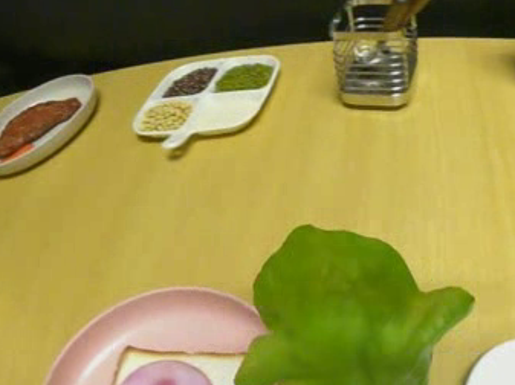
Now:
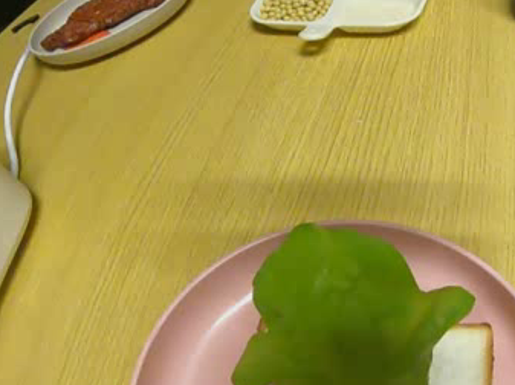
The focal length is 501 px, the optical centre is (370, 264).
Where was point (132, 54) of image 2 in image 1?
[50, 165]
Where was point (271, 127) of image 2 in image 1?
[142, 221]
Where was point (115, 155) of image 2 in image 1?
[38, 250]
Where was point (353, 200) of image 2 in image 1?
[193, 273]
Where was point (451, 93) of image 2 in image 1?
[273, 179]
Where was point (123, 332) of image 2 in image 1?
[45, 378]
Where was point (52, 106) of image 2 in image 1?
out of view
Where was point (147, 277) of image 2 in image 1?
[59, 339]
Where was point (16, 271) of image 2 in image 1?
out of view
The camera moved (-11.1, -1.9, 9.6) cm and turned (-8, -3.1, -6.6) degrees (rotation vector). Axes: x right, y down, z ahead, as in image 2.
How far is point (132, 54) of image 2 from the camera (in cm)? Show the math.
In image 1: (50, 165)
Lens distortion: too large to triangulate
Estimated depth ≈ 42.4 cm
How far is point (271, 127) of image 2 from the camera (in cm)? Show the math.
In image 1: (142, 221)
Lens distortion: too large to triangulate
Estimated depth ≈ 34.5 cm
